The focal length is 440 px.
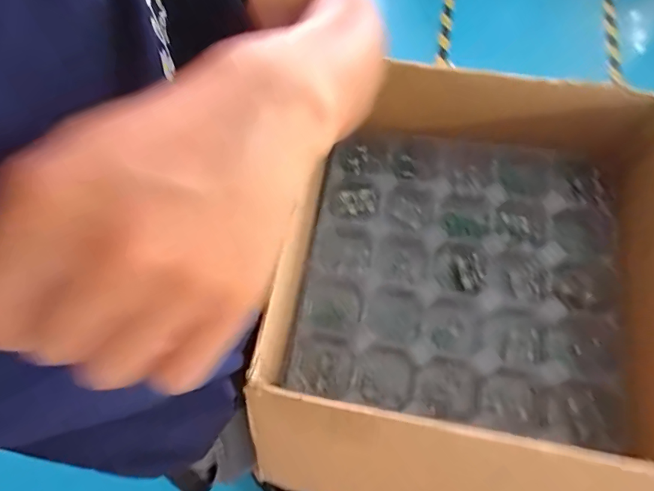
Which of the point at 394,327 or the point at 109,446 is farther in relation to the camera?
the point at 394,327

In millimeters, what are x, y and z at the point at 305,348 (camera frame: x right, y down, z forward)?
(-28, 134, 573)

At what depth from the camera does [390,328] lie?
0.590 m

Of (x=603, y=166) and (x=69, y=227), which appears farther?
(x=603, y=166)

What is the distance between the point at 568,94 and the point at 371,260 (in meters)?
0.386

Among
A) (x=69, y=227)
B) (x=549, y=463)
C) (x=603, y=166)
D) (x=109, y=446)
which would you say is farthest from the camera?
(x=603, y=166)

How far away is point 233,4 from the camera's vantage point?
0.278 m

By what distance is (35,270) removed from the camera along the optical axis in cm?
12.5

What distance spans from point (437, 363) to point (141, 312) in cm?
48.0

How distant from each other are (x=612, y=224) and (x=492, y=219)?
153mm

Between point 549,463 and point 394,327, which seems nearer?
point 549,463

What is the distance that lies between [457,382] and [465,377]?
12 millimetres

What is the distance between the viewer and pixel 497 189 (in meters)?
0.621

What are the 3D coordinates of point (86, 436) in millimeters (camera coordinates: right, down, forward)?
(-206, 163, 376)

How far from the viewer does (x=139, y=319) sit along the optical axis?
13.6 centimetres

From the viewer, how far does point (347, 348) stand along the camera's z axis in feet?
1.861

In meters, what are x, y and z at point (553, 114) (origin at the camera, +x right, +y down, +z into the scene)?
(0.350, -0.203, 0.676)

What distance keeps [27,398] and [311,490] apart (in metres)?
0.378

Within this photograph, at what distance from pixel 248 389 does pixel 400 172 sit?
1.273 feet

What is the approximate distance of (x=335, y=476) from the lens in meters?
0.493

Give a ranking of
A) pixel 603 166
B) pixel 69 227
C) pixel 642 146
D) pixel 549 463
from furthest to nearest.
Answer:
pixel 603 166
pixel 642 146
pixel 549 463
pixel 69 227

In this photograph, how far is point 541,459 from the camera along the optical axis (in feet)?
1.390

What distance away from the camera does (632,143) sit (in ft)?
1.836
